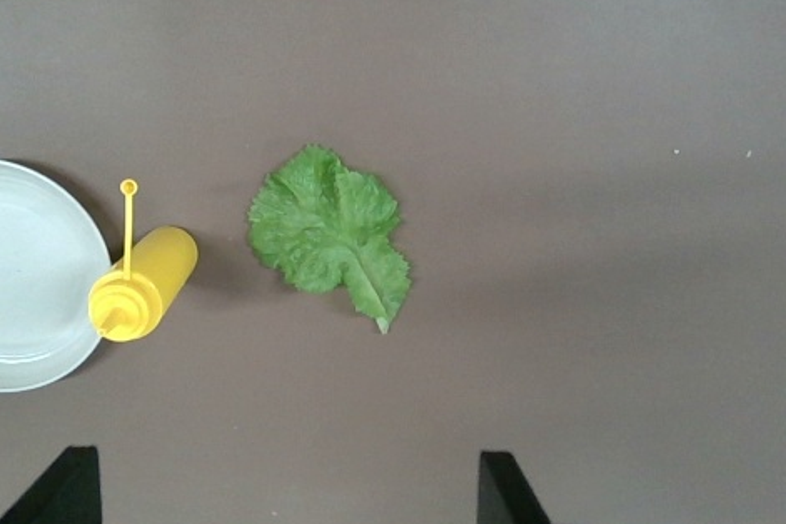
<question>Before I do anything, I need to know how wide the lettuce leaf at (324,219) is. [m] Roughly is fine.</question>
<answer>0.14 metres</answer>
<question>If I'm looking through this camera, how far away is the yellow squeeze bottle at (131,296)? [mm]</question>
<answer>400 millimetres</answer>
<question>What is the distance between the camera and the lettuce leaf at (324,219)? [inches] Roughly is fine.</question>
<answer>21 inches</answer>
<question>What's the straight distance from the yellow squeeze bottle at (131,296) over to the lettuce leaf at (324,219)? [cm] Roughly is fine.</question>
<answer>19 centimetres</answer>
